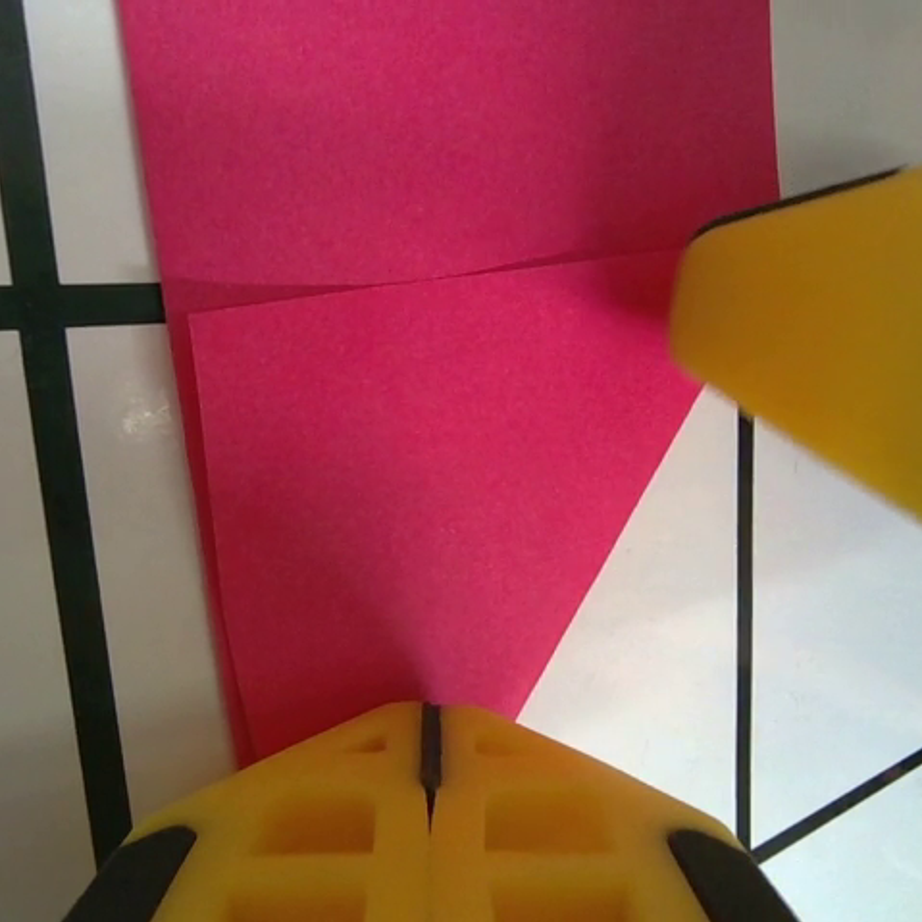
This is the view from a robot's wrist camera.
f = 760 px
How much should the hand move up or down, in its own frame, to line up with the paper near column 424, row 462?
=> up 1.3 in
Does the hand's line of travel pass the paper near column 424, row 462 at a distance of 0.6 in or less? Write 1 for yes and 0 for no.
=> 0
